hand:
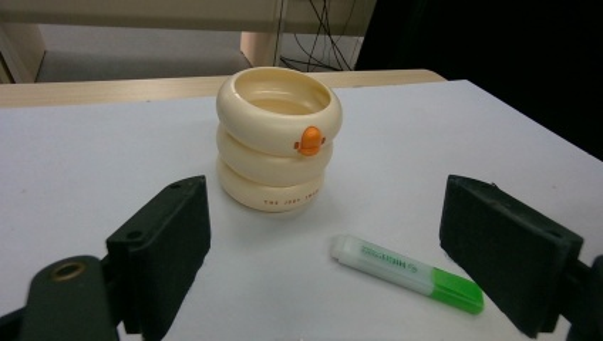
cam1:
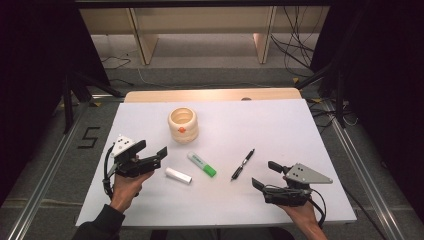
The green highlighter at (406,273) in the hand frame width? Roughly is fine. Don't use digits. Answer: one inch
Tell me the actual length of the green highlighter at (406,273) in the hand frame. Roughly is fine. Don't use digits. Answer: five inches
